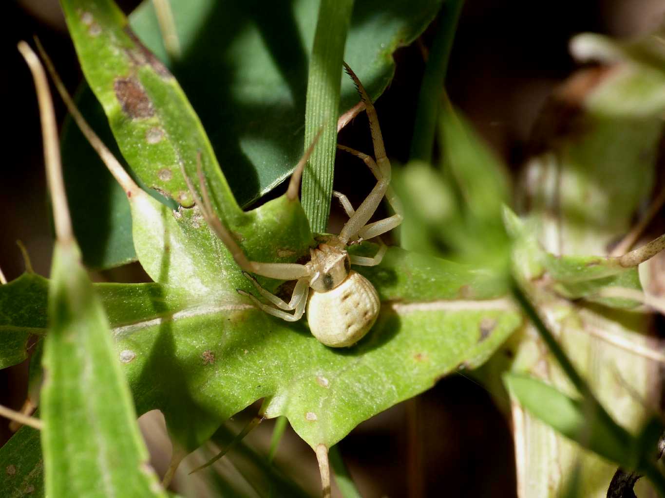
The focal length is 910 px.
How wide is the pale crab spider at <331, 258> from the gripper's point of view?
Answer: roughly 0.018 m
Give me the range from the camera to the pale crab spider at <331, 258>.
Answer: roughly 0.069 m
